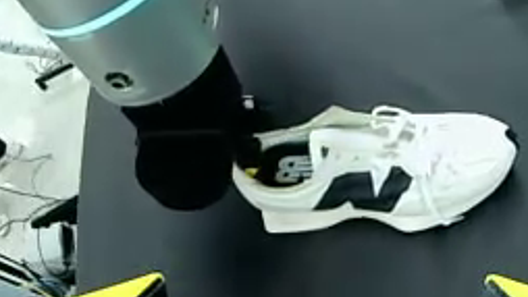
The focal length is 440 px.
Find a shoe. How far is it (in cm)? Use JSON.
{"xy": [389, 165], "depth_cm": 39.1}
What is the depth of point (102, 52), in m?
0.197
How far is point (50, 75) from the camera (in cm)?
196.7
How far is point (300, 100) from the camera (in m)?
0.569
